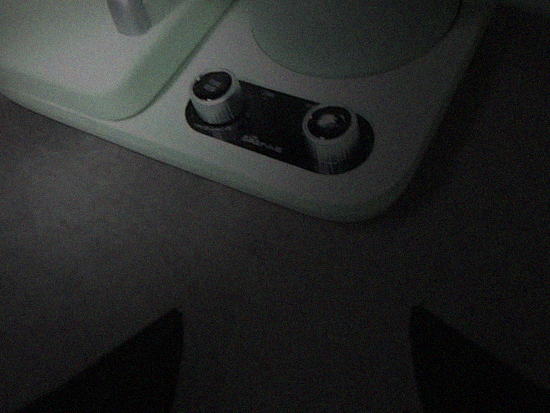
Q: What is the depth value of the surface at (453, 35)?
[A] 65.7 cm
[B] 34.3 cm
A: [B]
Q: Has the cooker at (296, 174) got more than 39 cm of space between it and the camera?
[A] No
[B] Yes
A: [A]
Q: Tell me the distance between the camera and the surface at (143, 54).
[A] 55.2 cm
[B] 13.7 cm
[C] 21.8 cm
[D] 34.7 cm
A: [D]
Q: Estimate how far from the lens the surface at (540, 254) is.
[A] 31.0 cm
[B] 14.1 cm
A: [A]
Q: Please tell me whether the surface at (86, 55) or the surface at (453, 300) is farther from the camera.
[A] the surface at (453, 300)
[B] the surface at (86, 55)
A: [B]
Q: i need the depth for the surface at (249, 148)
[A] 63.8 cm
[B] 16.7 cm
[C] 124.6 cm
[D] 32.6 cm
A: [D]
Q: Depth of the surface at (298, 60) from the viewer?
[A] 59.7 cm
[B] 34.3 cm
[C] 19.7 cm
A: [B]
